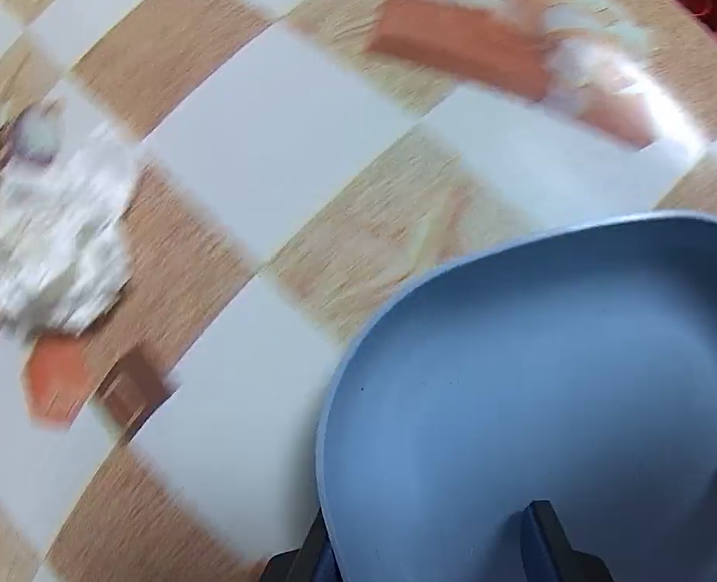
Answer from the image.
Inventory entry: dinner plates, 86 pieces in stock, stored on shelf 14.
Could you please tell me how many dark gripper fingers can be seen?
Two fingers.
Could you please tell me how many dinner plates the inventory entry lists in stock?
The entry lists 86 pieces in stock.
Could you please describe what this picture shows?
A smooth blue dish with rounded corners sits at the dark fingers of a gripper, over a brown and white checkered surface with pictures of what look like sweets and cream.
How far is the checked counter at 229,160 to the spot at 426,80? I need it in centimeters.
5.0
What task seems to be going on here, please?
The gripper seems to be picking up or placing a blue dish.
